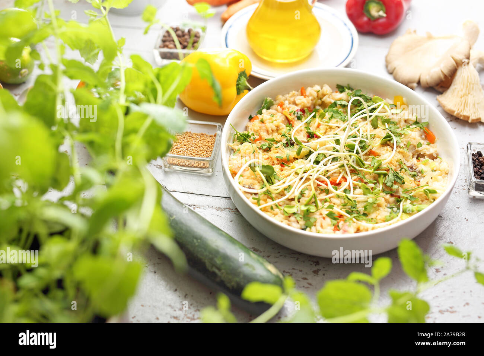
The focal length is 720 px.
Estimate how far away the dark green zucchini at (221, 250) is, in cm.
76.5
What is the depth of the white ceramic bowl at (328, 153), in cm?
80.9
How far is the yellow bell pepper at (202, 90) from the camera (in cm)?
91.3
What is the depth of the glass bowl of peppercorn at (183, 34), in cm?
99.1
